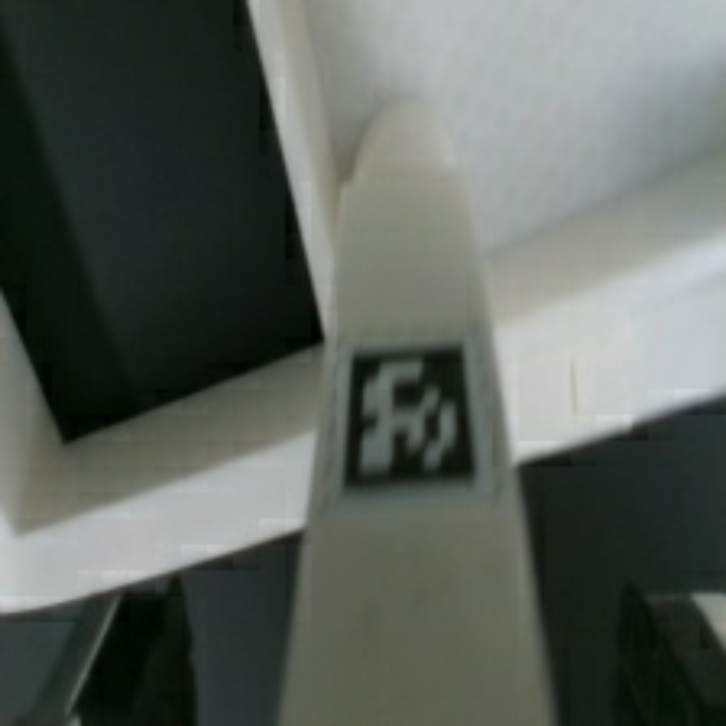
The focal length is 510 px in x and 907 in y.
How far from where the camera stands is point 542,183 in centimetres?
16.0

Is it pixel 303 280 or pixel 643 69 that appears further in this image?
pixel 303 280

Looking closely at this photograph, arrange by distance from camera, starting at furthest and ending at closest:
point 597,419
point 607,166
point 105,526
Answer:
point 105,526 → point 607,166 → point 597,419

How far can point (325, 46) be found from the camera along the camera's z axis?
5.94 inches

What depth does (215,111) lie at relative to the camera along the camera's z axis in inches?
6.34

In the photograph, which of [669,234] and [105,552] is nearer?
[669,234]

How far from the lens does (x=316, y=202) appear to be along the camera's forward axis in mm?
146

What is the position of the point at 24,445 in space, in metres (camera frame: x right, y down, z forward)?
(-0.126, 0.018, 0.187)

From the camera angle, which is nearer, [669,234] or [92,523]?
[669,234]

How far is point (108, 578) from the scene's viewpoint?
0.603 feet

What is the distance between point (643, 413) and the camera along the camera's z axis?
5.66 inches

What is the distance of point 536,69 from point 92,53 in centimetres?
13.4

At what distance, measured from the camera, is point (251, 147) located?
0.164 m

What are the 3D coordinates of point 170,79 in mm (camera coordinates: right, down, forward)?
(-61, -48, 159)

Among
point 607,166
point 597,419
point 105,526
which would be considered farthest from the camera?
point 105,526

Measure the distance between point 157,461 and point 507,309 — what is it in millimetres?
123

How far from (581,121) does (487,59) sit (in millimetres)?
30

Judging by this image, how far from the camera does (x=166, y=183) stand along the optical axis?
0.169 metres

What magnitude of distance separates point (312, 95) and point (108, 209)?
0.076 m

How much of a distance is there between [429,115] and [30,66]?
0.406ft

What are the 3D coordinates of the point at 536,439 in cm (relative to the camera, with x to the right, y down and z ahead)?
(4.4, 1.2, 13.5)

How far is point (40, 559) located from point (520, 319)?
0.171 m

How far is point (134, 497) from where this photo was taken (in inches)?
6.82
